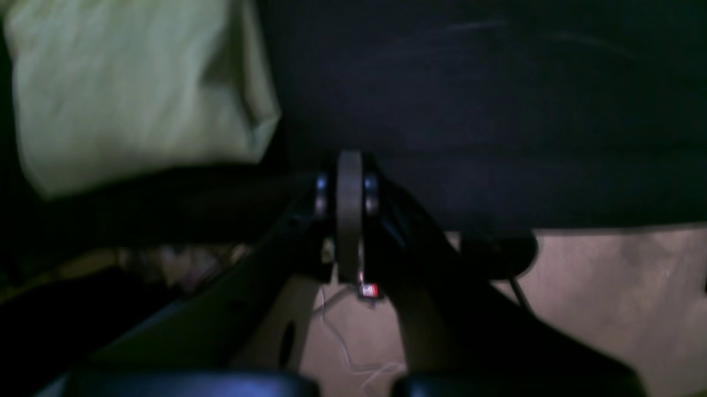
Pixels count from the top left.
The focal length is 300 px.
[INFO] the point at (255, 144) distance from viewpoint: 0.207 m
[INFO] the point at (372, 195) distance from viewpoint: 0.093 m
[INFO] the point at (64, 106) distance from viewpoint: 0.216 m
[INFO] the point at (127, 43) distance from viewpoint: 0.195 m
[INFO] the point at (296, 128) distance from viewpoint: 0.201 m
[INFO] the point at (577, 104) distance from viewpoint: 0.162 m
